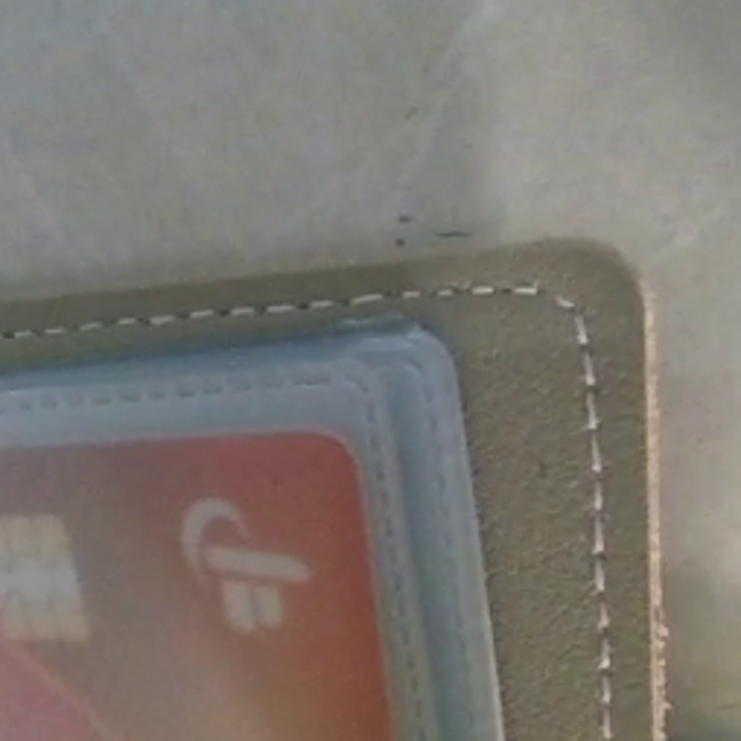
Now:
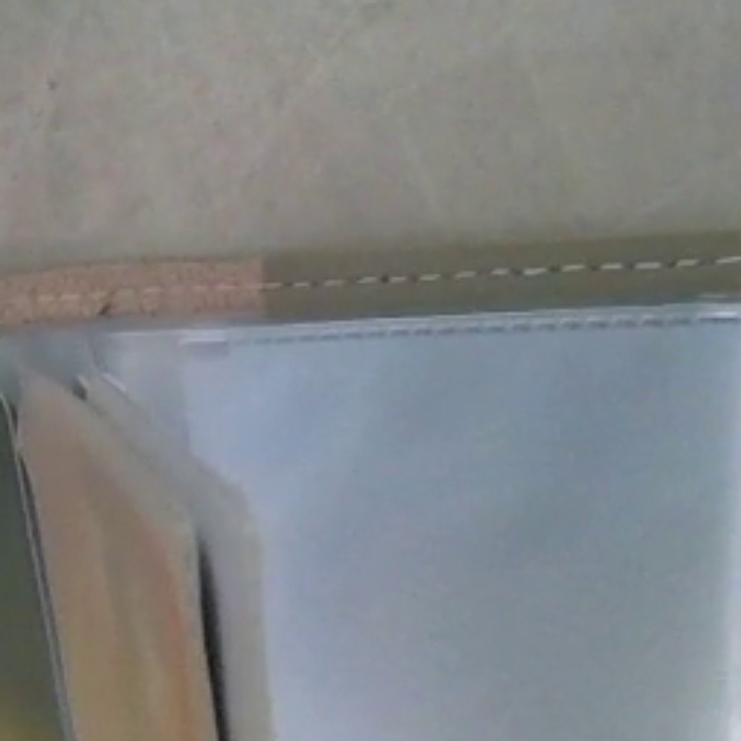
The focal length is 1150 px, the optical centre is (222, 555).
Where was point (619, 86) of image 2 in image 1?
[228, 90]
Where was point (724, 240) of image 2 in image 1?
[355, 277]
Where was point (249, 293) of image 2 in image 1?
out of view
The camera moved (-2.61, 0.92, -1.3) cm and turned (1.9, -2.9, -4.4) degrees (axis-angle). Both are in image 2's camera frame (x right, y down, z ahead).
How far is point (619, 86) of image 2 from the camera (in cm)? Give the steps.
Same point in image 1: (228, 90)
Lens distortion: small
Corrected for the turn = (228, 90) rotated by (-1.9, 2.9, 4.4) degrees = (320, 137)
Parallax in x = 320 - 619 = -299 px
Pixels from centre = 320 - 222 = 98 px
Depth = (focal length * move right - pixels from centre * move ahead) / parallax = (1150 * (-2.61) - 98 * (-1.3)) / (-299) = (-3001.5 - (-127.4)) / (-299) = -2874.1 / (-299) = 9.6 cm
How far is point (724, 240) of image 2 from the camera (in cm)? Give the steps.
Same point in image 1: (355, 277)
Lens distortion: small
Corrected for the turn = (355, 277) rotated by (-1.9, 2.9, 4.4) degrees = (433, 328)
Parallax in x = 433 - 724 = -291 px
Pixels from centre = 433 - 222 = 211 px
Depth = (focal length * move right - pixels from centre * move ahead) / parallax = (1150 * (-2.61) - 211 * (-1.3)) / (-291) = (-3001.5 - (-274.3)) / (-291) = -2727.2 / (-291) = 9.4 cm
